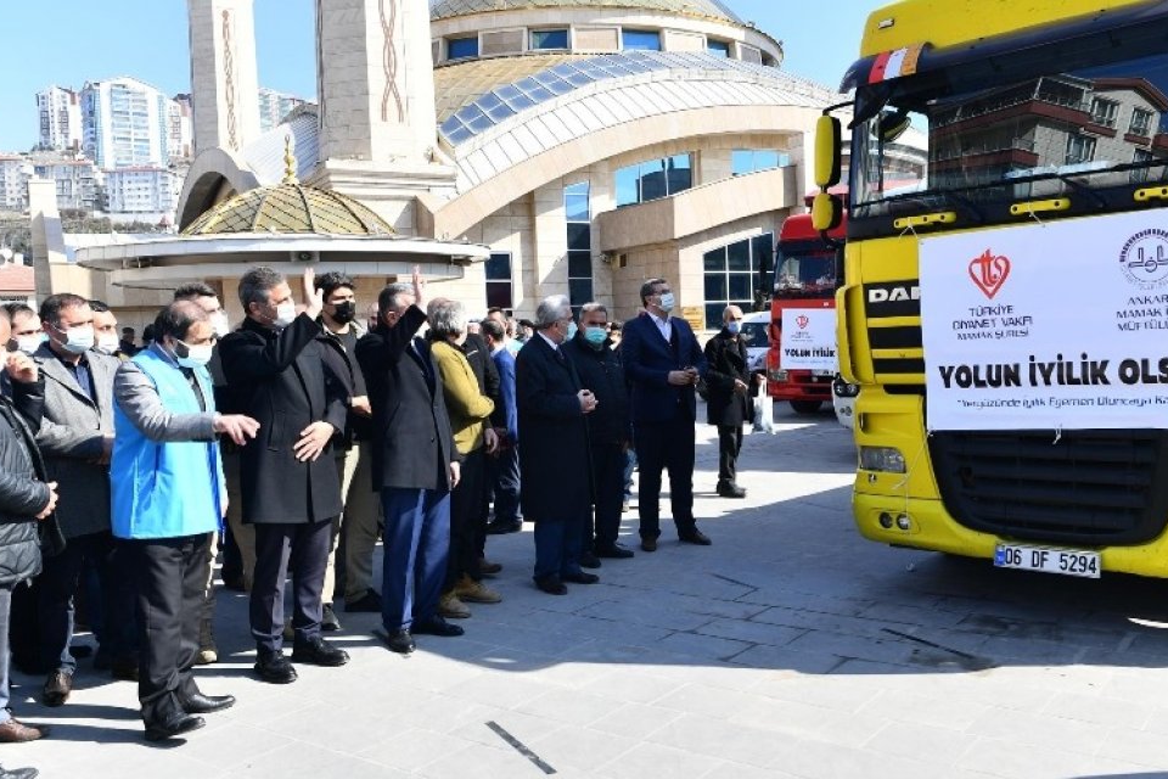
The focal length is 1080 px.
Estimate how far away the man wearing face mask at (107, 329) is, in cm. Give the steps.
Edges: (103, 302), (109, 355)
Physical span ~ 34.6 cm
Span in pixels = sqrt((109 - 103)**2 + (355 - 302)**2) = 53 px
Depth = focal length * physical span / span in pixels = 1080 * 34.6 / 53 = 705.1 cm
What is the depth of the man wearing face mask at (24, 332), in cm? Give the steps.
Edges: (20, 302), (31, 355)
Physical span ~ 27.5 cm
Span in pixels = sqrt((31 - 20)**2 + (355 - 302)**2) = 54 px
Depth = focal length * physical span / span in pixels = 1080 * 27.5 / 54 = 550.0 cm
